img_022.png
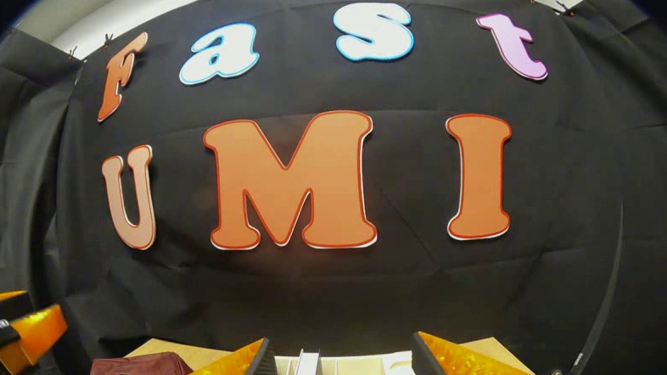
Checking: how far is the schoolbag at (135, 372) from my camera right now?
Depth: 34.7 centimetres.
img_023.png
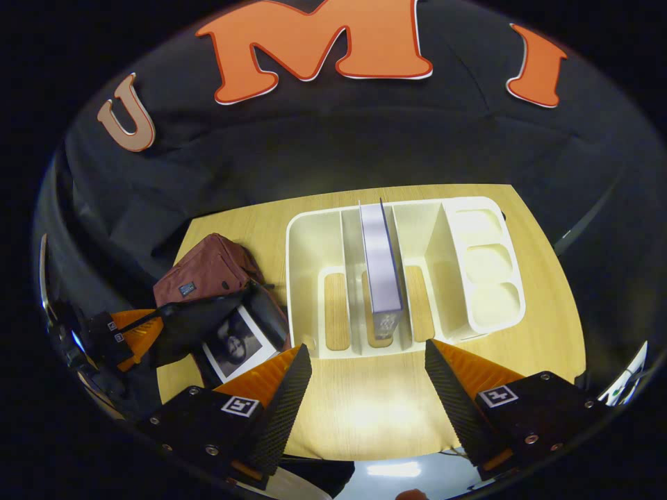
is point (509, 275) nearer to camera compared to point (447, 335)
yes
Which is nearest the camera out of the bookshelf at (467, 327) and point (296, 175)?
The closer one is the bookshelf at (467, 327).
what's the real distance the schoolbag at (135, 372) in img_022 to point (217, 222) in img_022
Around 48.1 centimetres.
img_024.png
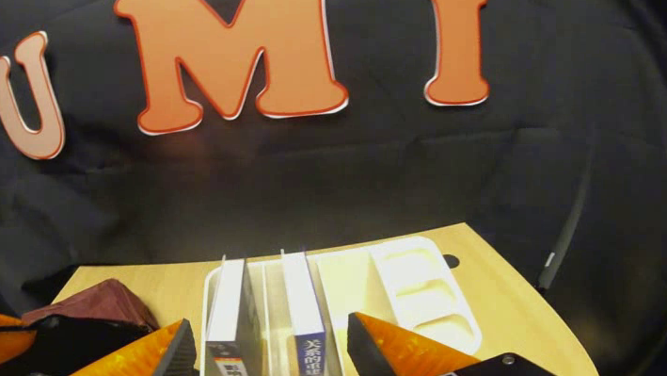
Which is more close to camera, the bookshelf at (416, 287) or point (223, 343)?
Point (223, 343), by the look of it.
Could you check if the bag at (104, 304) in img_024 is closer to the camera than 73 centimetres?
yes
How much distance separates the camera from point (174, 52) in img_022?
About 56.3 centimetres from the camera.
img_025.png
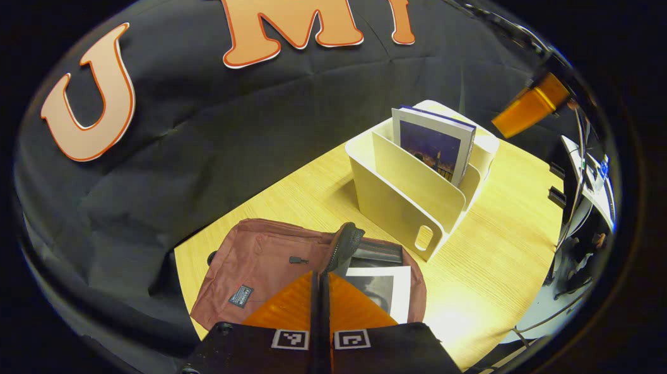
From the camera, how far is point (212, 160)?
41.2 centimetres or so.
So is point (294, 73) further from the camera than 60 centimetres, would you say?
no
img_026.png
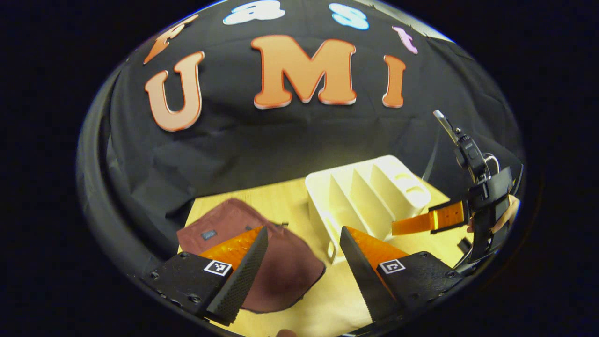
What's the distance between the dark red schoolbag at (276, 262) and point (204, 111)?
I get 55.6 centimetres.
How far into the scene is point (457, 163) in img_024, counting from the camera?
64.8 centimetres.
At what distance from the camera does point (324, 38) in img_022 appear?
I'd say 56.0 centimetres.
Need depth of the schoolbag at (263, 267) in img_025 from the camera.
Its depth is about 32.6 centimetres.
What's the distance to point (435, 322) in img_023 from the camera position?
That's 36.8 centimetres.
